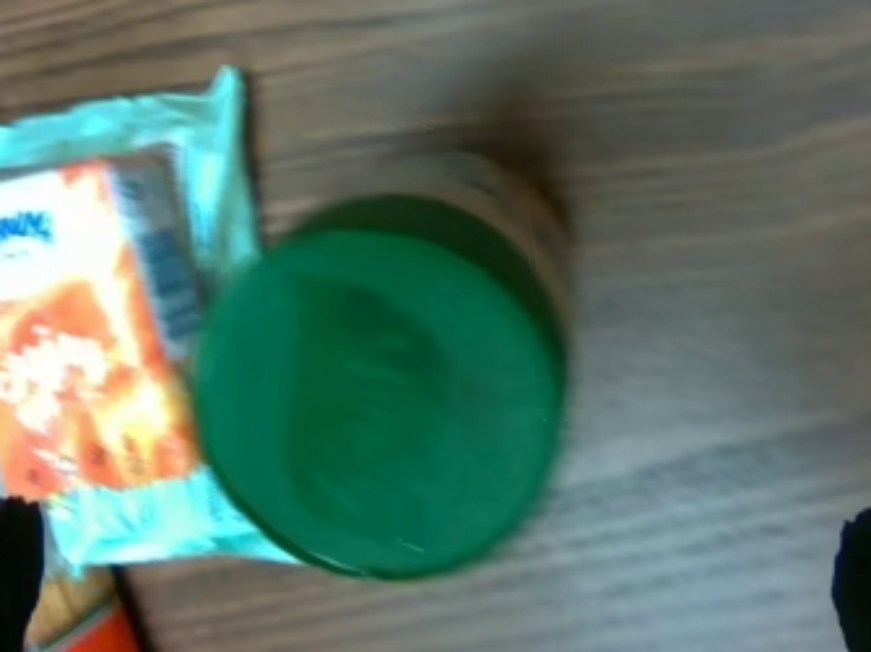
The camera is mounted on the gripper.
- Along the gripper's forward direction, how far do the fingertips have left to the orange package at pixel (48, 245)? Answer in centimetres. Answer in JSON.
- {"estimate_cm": 9.3}
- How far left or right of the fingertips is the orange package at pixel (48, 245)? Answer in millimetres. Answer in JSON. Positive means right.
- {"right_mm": -85}
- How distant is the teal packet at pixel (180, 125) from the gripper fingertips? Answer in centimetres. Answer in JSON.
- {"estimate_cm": 14.6}
